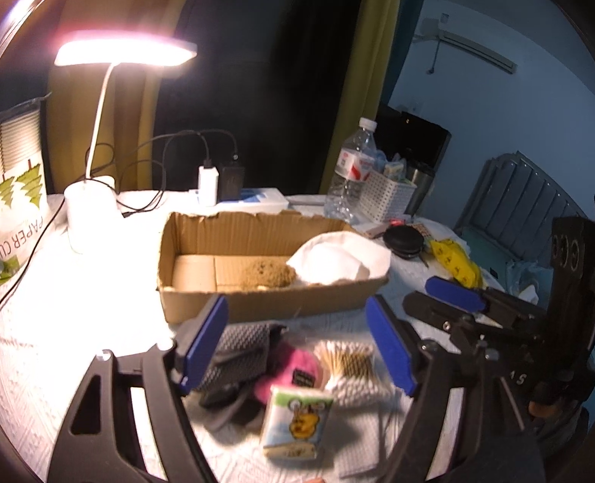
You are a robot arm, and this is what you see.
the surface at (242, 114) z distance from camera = 725 mm.
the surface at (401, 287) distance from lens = 364 mm.
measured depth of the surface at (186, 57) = 172 mm.
